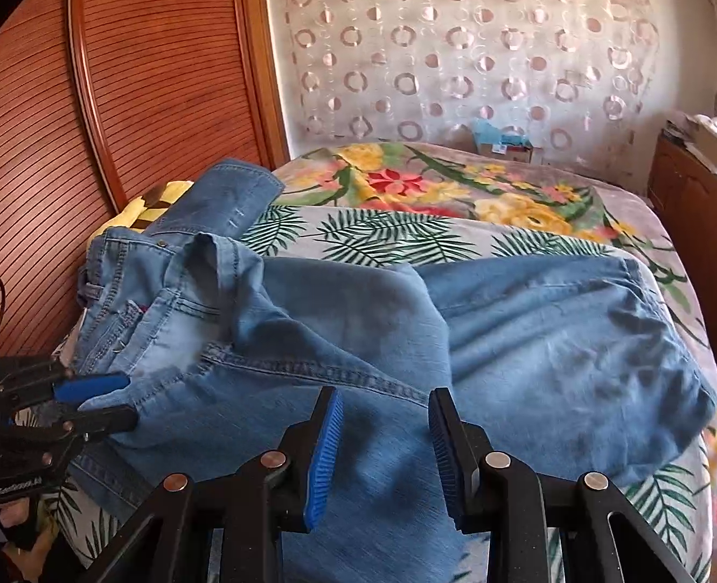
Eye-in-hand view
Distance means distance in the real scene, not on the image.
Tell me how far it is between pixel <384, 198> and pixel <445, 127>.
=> About 1.05 metres.
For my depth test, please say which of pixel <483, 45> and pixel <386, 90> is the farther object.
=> Pixel <386, 90>.
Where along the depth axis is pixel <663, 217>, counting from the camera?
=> About 1.21 metres.
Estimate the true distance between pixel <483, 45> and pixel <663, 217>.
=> About 1.35 metres.
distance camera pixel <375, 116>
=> About 1.86 metres.
